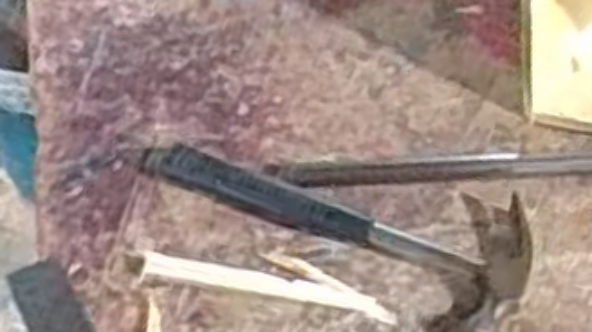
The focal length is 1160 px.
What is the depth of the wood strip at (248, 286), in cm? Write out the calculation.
Edges: (130, 263), (386, 309)
Physical size ≈ 15.0 cm
Size in the image = √((386 − 130)² + (309 − 263)²) = 260 px
Distance = focal length × physical size ÷ size in the image = 1160 × 15.0 ÷ 260 = 66.9 cm
